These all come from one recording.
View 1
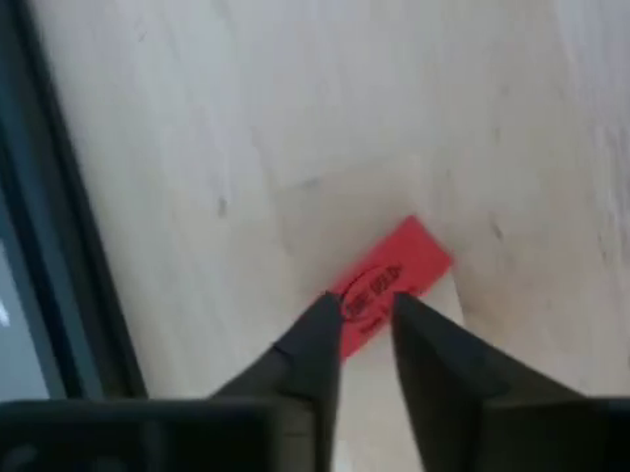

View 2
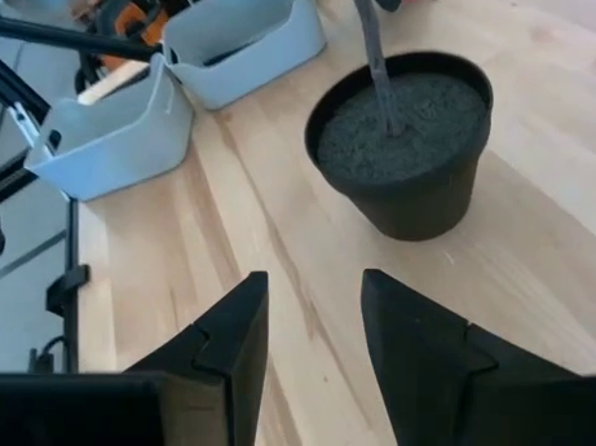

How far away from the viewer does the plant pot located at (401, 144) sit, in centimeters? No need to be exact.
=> 27
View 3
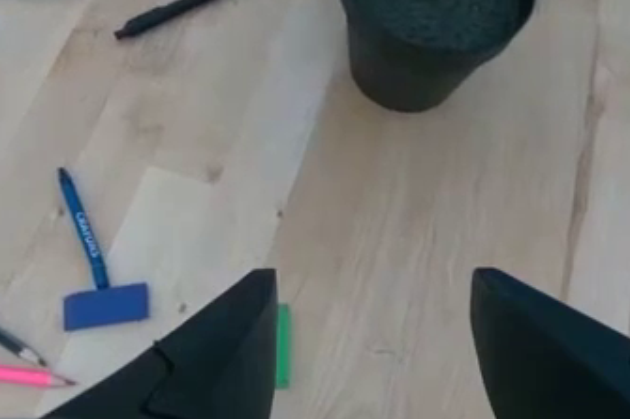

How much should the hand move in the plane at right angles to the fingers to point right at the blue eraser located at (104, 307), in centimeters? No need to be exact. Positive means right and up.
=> (-14, -13)
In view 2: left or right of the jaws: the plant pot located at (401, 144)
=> right
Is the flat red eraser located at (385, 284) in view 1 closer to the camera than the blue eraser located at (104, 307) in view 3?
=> yes
